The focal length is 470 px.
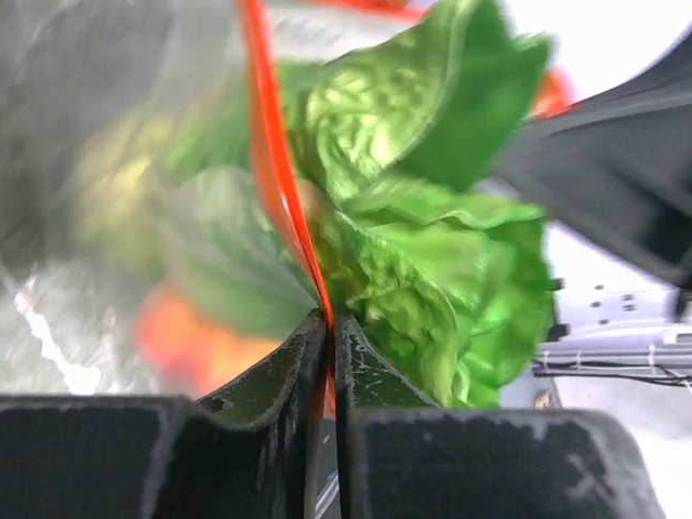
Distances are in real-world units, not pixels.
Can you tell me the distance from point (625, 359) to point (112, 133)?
30.69 inches

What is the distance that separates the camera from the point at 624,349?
74.3 centimetres

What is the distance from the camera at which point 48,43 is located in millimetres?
282

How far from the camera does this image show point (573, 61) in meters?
0.62

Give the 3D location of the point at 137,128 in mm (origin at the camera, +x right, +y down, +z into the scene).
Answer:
(-142, -90, 320)

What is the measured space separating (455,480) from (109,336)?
0.30 metres

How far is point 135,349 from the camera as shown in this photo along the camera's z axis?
11.57 inches

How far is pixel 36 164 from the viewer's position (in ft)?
0.88

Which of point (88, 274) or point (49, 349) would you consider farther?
point (88, 274)

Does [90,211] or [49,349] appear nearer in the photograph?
[49,349]

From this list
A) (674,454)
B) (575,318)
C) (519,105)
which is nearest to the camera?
(519,105)

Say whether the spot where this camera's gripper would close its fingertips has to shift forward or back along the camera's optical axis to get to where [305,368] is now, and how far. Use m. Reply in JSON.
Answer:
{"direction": "back", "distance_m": 0.053}

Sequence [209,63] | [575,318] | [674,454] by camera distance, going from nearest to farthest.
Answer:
[209,63], [575,318], [674,454]

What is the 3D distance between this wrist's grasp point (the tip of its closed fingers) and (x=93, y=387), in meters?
0.20

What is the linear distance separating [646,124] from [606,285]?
14.35 inches

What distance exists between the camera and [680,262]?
0.507ft

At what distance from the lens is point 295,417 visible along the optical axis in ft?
0.22

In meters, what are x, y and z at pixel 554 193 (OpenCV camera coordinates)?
(0.066, -0.021, 0.148)

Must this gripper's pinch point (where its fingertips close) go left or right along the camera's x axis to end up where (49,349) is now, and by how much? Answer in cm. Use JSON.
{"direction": "left", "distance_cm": 15.9}

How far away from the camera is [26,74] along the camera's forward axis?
10.65 inches

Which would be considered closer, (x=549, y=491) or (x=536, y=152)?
(x=549, y=491)

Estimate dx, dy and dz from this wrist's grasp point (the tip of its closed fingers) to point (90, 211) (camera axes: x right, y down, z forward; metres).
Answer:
(-0.152, -0.048, 0.137)

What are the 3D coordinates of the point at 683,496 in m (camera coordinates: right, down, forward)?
(0.734, 0.515, 0.992)

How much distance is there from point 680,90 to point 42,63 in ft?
1.06

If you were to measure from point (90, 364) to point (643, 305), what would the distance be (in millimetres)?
481

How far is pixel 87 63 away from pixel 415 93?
25.8cm

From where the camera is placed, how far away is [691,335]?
718 millimetres
